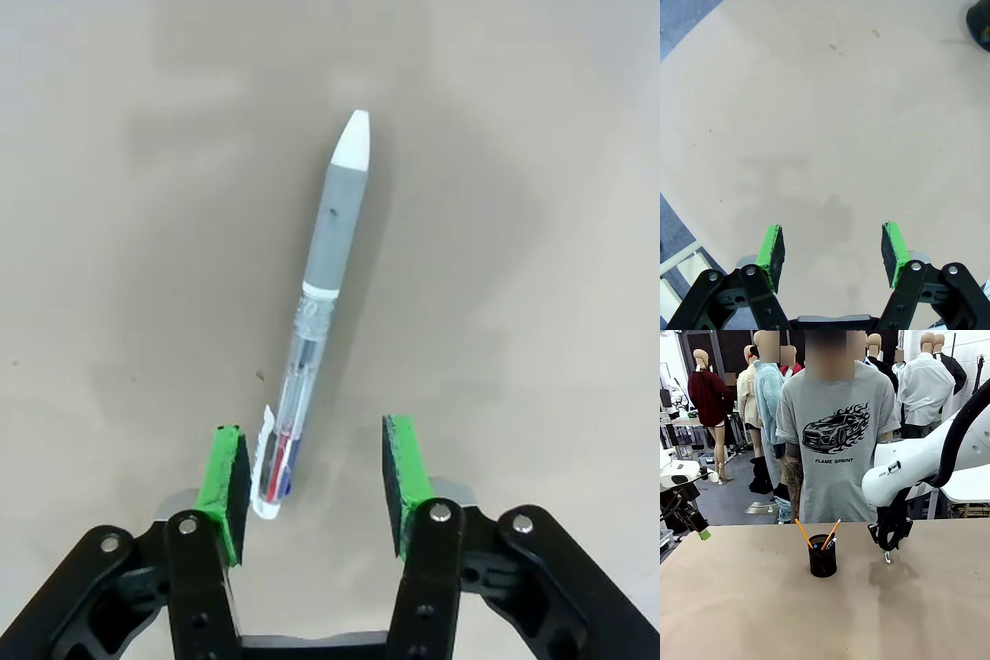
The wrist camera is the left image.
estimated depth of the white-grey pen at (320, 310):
5.7 in.
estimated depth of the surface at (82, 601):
2.9 in.
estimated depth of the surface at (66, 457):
6.6 in.
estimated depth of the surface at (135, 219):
5.4 in.
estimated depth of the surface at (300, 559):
7.8 in.
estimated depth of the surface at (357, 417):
6.7 in.
